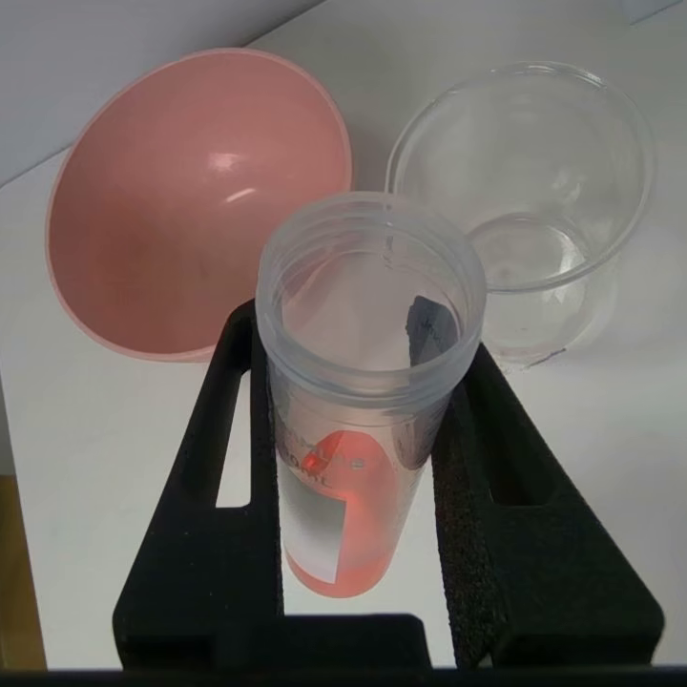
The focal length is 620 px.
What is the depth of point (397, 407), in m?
0.092
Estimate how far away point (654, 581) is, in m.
0.242
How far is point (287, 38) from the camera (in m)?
0.372
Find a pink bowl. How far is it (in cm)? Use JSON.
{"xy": [210, 149], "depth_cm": 33.1}
